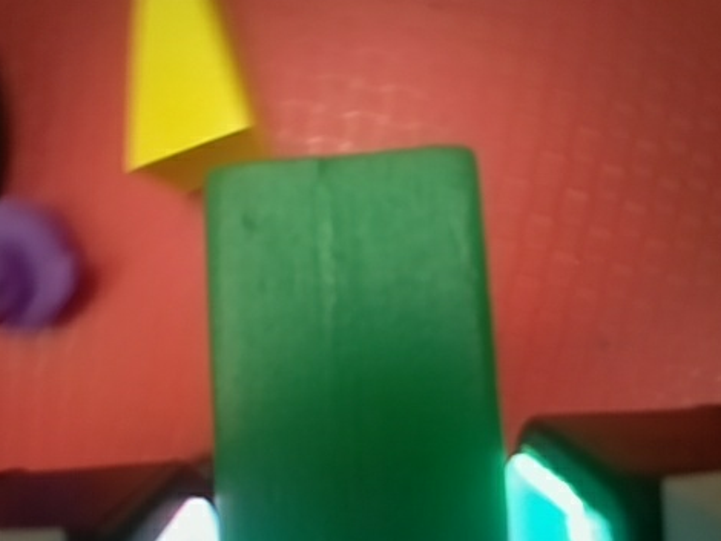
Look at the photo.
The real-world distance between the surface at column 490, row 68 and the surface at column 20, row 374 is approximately 0.16 m.
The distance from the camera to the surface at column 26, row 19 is 0.14 m.
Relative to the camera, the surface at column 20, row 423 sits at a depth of 0.14 m.
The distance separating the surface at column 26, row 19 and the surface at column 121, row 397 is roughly 0.11 m.
